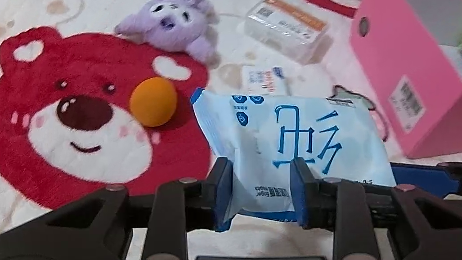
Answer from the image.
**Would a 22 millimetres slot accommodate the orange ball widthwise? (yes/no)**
No.

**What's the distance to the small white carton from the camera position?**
~335 millimetres.

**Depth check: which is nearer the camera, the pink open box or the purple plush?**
The pink open box.

